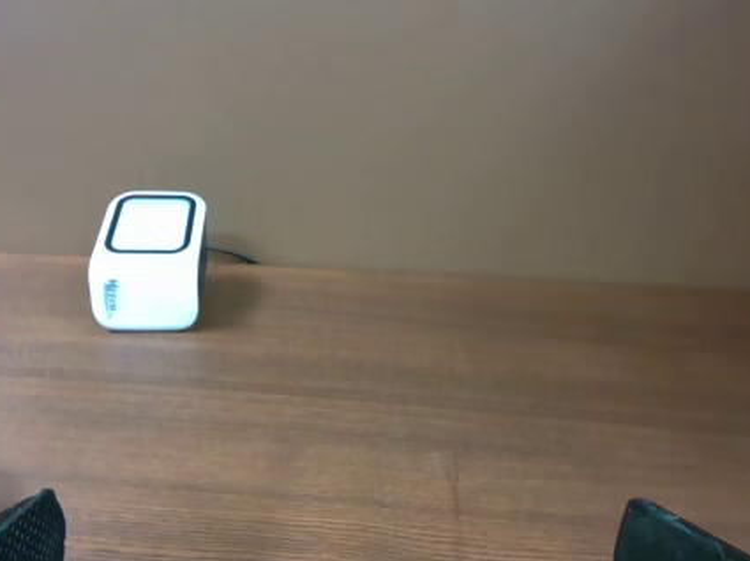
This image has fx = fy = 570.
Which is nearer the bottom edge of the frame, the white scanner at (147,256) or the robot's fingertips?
the robot's fingertips
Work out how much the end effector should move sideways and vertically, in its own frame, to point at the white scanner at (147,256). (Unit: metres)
left 0.165 metres; down 0.083 metres
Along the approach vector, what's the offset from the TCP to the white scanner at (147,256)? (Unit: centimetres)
38.4 centimetres
